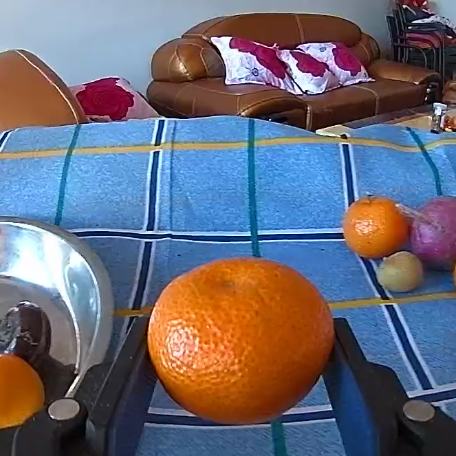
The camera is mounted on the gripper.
Is the large round orange fruit seen at <238, 330>'s width bigger than 8 centimeters? Write 1 for yes and 0 for no.

0

Is the large round orange fruit seen at <238, 330> or is the small orange seen at <5, 393> the farther one from the camera? Tell me briefly.

The small orange is further away.

What's the straight distance from the small orange seen at <5, 393> over to the large round orange fruit seen at <238, 330>? Tell me briefly.

Estimated: 13.2 centimeters.

